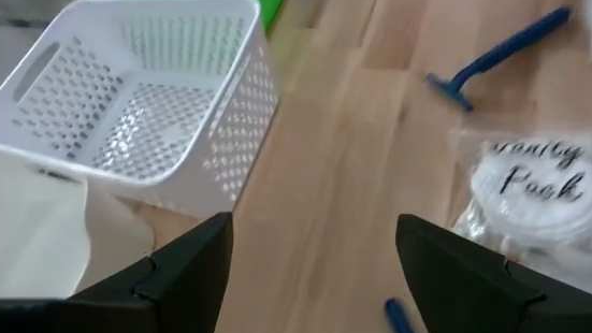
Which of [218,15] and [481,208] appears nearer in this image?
[481,208]

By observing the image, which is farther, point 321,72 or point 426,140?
point 321,72

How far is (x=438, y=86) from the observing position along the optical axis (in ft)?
0.85

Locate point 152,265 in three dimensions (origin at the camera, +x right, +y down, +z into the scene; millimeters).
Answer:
(-30, 21, 70)

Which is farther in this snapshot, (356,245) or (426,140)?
(426,140)

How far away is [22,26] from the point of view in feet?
7.74

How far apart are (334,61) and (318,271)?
180 millimetres

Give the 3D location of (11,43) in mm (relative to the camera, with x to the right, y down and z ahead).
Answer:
(-1911, -826, 2275)

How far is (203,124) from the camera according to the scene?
0.19 metres

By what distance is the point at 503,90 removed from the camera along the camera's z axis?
0.25m

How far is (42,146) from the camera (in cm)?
28.3

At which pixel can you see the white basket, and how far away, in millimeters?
(134, 107), 330 millimeters

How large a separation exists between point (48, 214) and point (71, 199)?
0.03m

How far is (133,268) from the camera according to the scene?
69mm

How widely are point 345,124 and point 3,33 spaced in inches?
121.77

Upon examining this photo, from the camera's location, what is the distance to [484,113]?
0.24 meters

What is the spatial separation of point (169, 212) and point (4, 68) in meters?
2.63

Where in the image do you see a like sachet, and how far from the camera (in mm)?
(536, 188), 180 mm

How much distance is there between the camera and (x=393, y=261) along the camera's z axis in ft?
0.69
